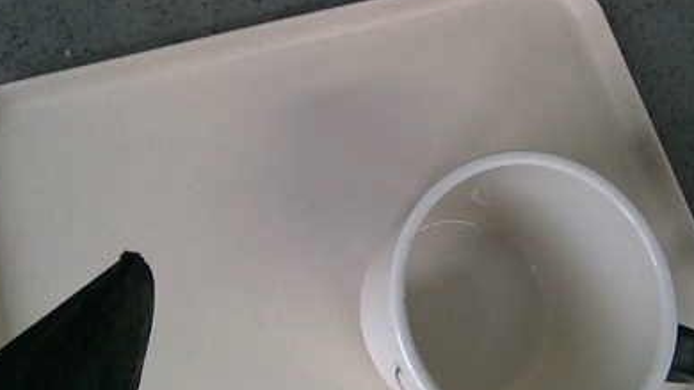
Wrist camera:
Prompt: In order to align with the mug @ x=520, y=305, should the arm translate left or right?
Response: right

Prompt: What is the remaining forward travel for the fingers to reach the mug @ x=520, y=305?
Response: 15.0 cm

